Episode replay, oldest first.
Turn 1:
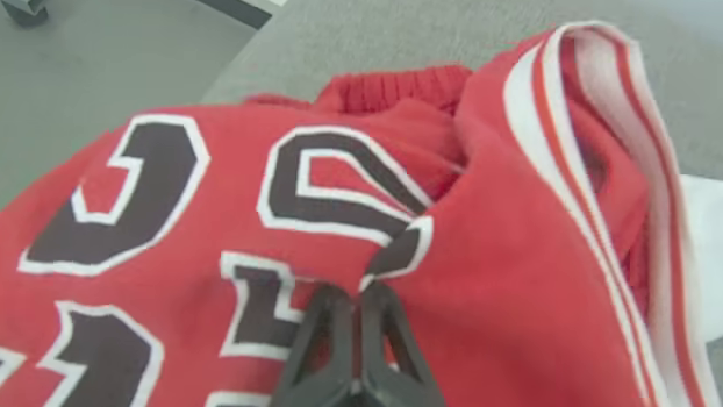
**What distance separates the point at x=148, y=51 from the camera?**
27.3 in.

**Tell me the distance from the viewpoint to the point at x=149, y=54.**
27.2 in.

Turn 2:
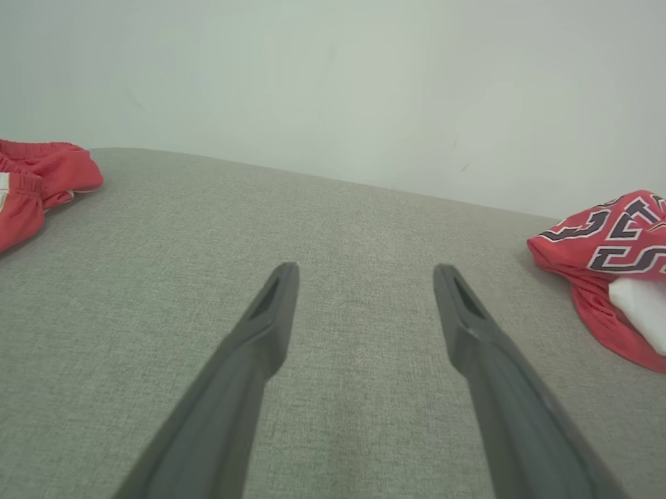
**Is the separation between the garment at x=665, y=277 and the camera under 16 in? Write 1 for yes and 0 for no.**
1

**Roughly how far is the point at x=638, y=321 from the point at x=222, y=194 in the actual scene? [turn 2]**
14.3 in.

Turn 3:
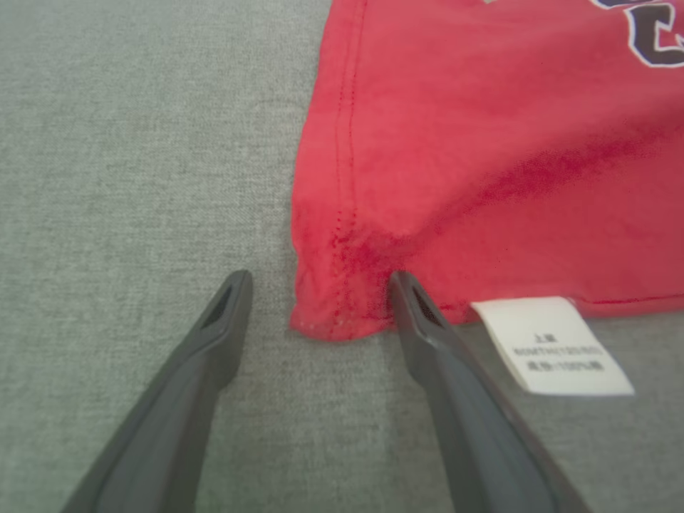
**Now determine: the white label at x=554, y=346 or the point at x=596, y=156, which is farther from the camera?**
The point at x=596, y=156.

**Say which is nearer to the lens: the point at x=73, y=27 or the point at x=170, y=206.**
The point at x=170, y=206.

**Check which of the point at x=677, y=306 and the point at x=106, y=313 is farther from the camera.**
The point at x=677, y=306.

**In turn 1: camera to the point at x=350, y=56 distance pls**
10.8 in.

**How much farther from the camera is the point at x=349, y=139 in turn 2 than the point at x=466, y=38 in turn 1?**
11.5 in.

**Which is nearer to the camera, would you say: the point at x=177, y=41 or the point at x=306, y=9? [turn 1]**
The point at x=306, y=9.

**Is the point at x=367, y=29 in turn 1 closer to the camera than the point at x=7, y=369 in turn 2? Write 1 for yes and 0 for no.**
0

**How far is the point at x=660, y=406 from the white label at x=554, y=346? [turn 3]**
1.6 in.

